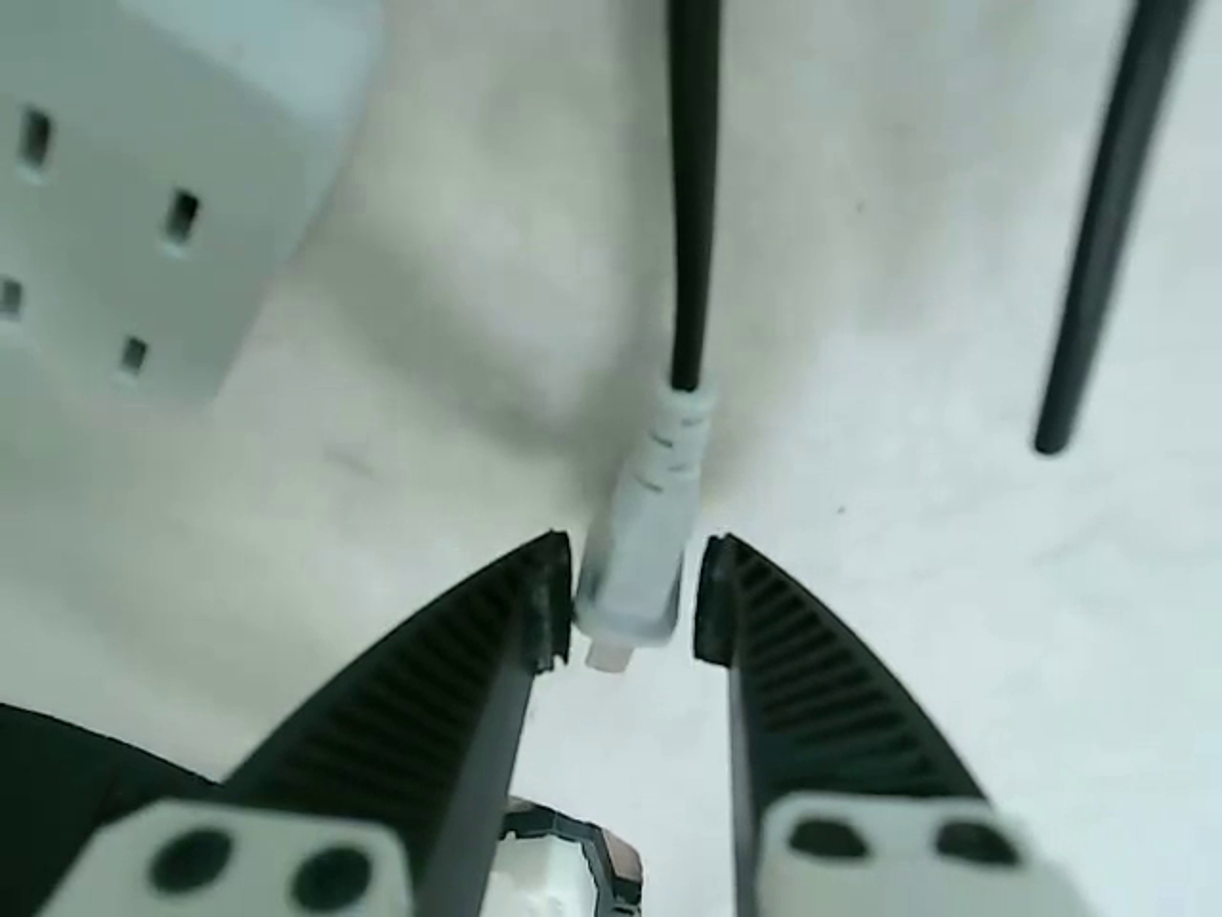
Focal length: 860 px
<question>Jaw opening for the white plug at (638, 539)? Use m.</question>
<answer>0.014 meters</answer>
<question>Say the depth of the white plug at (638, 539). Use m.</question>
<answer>0.119 meters</answer>
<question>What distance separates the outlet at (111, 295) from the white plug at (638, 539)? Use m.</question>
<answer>0.068 meters</answer>
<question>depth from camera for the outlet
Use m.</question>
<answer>0.085 meters</answer>
